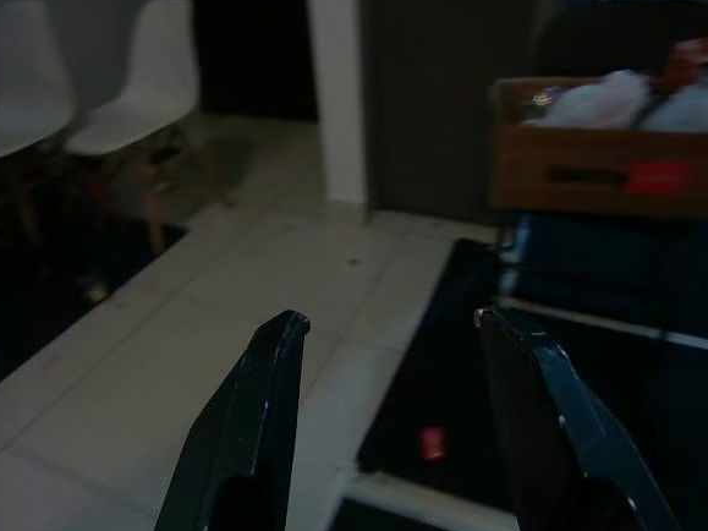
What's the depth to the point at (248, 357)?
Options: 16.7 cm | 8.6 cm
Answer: 8.6 cm
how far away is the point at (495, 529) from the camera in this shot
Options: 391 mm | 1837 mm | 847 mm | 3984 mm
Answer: 847 mm
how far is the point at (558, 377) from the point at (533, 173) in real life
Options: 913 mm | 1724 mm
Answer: 913 mm
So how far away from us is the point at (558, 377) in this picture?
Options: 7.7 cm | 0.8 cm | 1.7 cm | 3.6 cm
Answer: 7.7 cm
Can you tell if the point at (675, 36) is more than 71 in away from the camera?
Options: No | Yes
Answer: No
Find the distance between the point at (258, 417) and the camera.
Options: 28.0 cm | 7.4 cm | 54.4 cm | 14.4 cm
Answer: 7.4 cm
